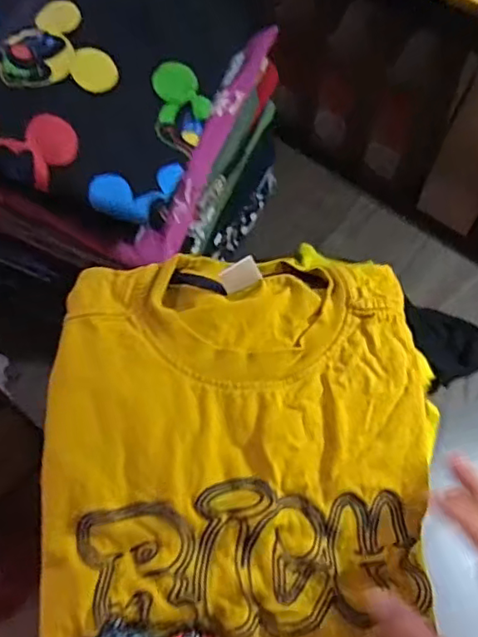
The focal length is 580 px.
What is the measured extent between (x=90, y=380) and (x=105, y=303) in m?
0.06

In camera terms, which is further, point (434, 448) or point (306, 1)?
point (306, 1)

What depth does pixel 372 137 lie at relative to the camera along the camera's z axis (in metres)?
1.10

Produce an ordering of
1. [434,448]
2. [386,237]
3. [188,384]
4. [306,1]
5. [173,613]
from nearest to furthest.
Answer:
[173,613] → [188,384] → [434,448] → [386,237] → [306,1]

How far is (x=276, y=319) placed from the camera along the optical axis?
14.82 inches

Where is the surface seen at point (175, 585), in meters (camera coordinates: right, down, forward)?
(-0.035, 0.147, 0.311)

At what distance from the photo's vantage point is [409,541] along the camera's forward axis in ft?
1.09

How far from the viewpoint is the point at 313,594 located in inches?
12.67

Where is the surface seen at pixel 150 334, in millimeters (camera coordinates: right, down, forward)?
(-55, 11, 362)

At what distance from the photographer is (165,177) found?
1.587 feet

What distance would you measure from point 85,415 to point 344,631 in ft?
0.63

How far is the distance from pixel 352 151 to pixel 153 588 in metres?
0.99

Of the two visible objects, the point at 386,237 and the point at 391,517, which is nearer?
the point at 391,517

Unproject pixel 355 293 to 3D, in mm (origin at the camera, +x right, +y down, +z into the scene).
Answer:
(79, -17, 389)

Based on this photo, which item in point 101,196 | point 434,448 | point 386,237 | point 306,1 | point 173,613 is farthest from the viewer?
point 306,1

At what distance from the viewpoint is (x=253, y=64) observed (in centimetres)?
60.3

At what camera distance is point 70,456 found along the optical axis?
1.069ft

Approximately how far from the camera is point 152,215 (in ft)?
1.55

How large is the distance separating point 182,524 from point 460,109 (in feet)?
2.55

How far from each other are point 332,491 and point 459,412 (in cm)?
43.5

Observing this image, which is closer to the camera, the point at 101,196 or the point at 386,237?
the point at 101,196

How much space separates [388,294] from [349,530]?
0.16m

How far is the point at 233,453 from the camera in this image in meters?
0.34
